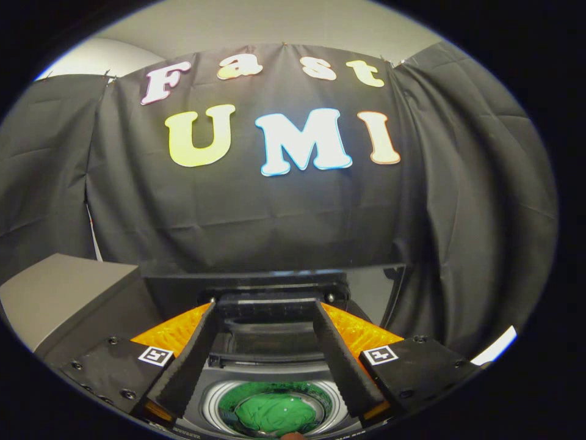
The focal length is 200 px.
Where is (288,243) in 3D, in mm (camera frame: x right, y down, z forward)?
(-17, 107, 792)

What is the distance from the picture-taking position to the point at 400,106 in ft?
2.505

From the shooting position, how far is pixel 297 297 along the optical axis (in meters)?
0.200

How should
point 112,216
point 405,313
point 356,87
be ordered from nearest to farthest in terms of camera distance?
point 112,216 < point 356,87 < point 405,313

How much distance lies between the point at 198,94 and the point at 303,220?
0.845 m

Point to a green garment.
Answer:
[273,412]

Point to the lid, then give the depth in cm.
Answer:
(380,293), 22.4 cm

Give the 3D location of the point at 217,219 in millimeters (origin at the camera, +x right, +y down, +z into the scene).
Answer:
(-302, -6, 766)

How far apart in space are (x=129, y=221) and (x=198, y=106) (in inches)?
27.34

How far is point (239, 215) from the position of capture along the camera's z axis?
30.31 inches

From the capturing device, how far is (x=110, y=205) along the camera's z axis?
2.099 feet

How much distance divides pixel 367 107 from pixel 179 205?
3.242ft

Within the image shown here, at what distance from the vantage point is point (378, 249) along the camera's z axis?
0.850 m

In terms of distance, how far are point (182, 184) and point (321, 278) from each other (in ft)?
2.495

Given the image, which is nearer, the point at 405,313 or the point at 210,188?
the point at 210,188

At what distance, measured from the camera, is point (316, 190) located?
0.769 metres

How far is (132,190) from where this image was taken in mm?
685

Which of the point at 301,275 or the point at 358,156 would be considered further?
the point at 358,156

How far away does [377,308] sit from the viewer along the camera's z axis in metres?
0.232
